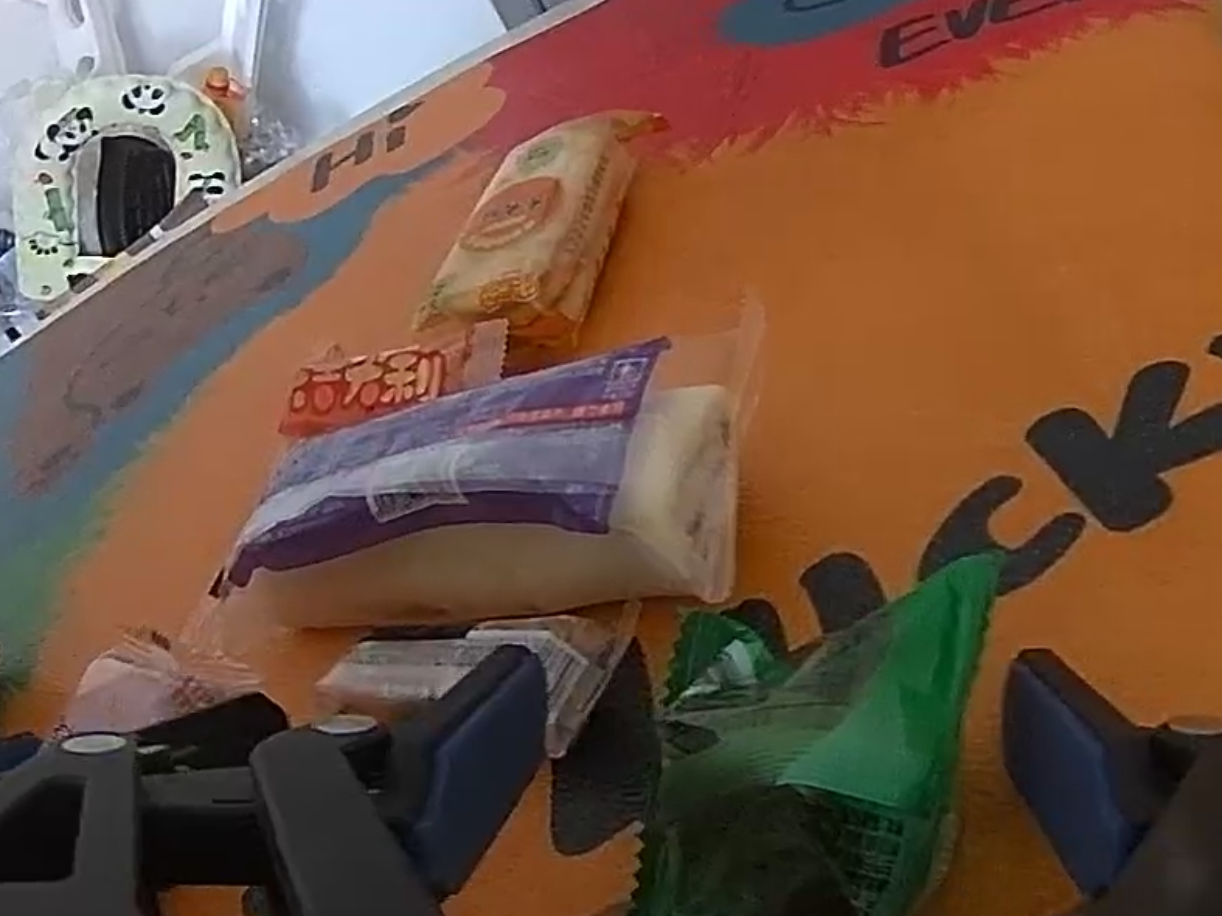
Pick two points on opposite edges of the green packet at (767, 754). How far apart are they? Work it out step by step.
True size ≈ 3.3 cm
Edge pixels: (662, 737), (955, 785)
Size in pixels = √((955 − 662)² + (785 − 737)²) = 297 px
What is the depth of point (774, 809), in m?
0.12
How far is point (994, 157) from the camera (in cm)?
27.1
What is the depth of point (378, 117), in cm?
49.3
